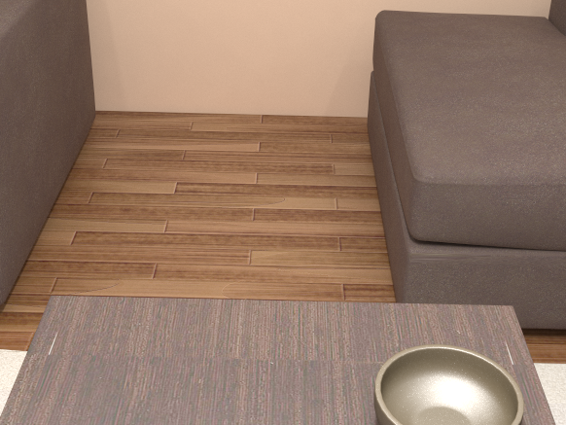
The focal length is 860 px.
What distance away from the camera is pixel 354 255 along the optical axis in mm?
2747

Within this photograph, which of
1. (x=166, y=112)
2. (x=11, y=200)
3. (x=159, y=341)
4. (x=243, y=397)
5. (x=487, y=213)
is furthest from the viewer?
(x=166, y=112)

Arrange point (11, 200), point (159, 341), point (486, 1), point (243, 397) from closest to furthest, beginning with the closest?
point (243, 397)
point (159, 341)
point (11, 200)
point (486, 1)

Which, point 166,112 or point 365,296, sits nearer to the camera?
point 365,296

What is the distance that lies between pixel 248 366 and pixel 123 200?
1.66 meters

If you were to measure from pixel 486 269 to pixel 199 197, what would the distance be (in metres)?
1.15

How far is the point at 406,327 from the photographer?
1.55 meters

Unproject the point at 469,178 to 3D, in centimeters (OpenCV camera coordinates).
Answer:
(46, -8, 212)

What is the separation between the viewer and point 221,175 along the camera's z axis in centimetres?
318

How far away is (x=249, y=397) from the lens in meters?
1.39

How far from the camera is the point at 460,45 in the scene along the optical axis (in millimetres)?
2760

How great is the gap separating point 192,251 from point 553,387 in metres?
1.16

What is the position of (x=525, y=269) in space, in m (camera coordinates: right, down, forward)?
(0.63, 0.15, 2.26)

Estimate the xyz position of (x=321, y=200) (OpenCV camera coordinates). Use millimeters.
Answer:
(136, -42, 3036)

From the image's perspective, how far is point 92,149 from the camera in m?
3.34

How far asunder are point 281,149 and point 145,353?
197 cm

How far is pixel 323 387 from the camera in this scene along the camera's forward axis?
1.41m

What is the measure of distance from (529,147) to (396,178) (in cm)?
43

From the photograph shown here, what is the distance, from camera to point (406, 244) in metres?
2.27

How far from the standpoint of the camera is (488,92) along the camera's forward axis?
2422 mm

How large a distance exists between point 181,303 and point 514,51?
1594 mm

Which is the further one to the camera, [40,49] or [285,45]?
[285,45]

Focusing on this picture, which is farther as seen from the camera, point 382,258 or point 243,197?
point 243,197
